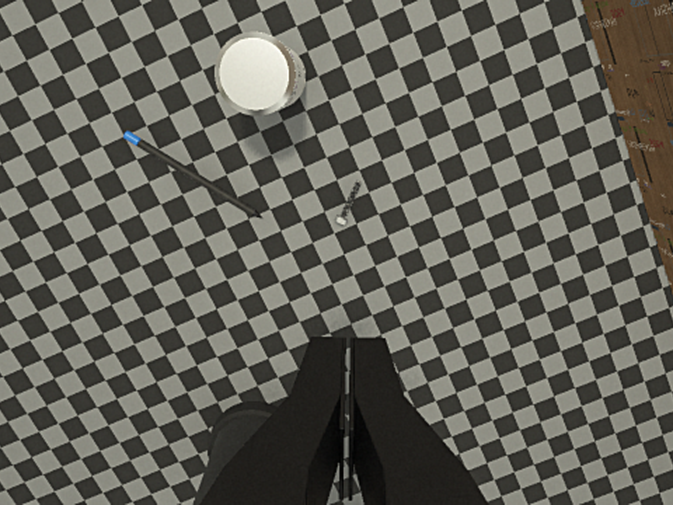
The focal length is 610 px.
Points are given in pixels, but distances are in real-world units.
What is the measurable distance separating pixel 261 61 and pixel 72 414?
41.8 cm

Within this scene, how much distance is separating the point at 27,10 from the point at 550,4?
437 millimetres

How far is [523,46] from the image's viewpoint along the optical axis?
51.8 centimetres

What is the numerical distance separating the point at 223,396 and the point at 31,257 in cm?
22.2

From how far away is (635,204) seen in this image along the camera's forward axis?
554 millimetres

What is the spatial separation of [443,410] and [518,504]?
0.140m

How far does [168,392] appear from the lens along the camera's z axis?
1.990 feet

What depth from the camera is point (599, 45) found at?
109.9 cm

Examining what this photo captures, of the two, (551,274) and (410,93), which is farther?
(551,274)

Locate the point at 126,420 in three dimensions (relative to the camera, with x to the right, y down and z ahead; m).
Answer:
(-0.209, 0.167, 0.615)

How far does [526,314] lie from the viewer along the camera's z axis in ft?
1.913

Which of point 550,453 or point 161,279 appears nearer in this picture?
point 161,279

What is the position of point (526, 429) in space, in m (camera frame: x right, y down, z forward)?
(0.194, 0.181, 0.617)

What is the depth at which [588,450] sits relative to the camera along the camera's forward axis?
0.623 m

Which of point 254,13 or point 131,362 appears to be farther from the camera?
point 131,362

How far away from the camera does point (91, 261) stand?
22.48 inches

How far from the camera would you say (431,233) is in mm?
562
